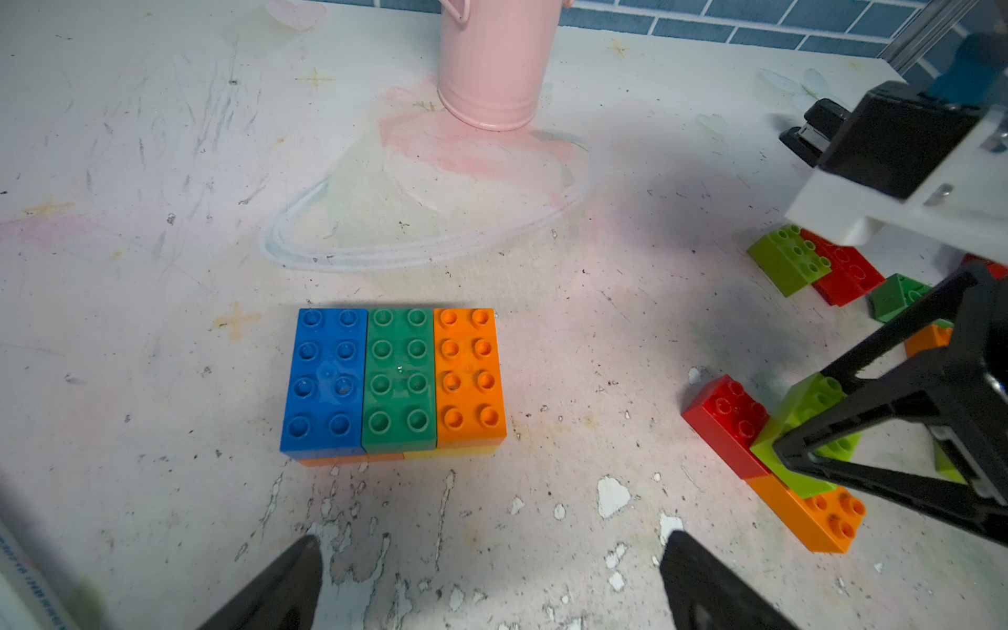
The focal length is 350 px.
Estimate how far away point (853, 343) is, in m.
0.271
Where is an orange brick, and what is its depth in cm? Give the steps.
Position in the image: (467, 364)
Edge pixels: (468, 309), (472, 446)
Apparent size = sqrt((472 - 468)^2 + (446 - 309)^2) = 137 px
Real size: about 6.4 cm
Distance from the camera = focal length * real size / apparent size = 350 * 6.4 / 137 = 16.4 cm
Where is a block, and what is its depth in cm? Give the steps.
Position in the image: (722, 414)
Edge pixels: (715, 451), (762, 405)
Apparent size = sqrt((762 - 715)^2 + (451 - 405)^2) = 66 px
Real size: about 3.7 cm
Distance from the camera = focal length * real size / apparent size = 350 * 3.7 / 66 = 19.6 cm
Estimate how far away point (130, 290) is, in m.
0.202
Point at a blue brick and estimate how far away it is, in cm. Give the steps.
Position in the image: (323, 412)
Edge pixels: (322, 457), (325, 309)
Apparent size = sqrt((325 - 322)^2 + (457 - 309)^2) = 148 px
Real size: about 6.4 cm
Distance from the camera = focal length * real size / apparent size = 350 * 6.4 / 148 = 15.1 cm
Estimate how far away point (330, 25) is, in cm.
33.5
